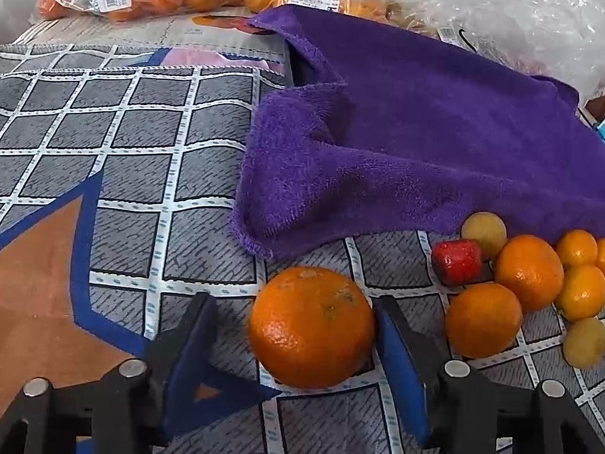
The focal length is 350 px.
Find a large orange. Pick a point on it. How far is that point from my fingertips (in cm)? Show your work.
Where the fingertips would meet: at (293, 303), depth ≈ 13.1 cm
Large orange: at (311, 324), depth ≈ 9.5 cm
Forward = object depth − fingertip depth = 9.5 − 13.1 = -3.6 cm
Right of the fingertips ≈ 0.5 cm
Down from the fingertips ≈ -0.3 cm
Distance = √(forward² + right² + down²) = √((-3.6)² + 0.5² + (-0.3)²) = 3.6 cm
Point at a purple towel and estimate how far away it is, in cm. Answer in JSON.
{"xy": [405, 128], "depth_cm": 21.9}
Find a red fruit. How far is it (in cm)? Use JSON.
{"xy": [455, 260], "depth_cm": 13.8}
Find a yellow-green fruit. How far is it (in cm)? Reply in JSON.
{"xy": [483, 227], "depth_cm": 15.0}
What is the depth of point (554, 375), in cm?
12.1
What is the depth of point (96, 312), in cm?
10.6
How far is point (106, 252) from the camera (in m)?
0.122
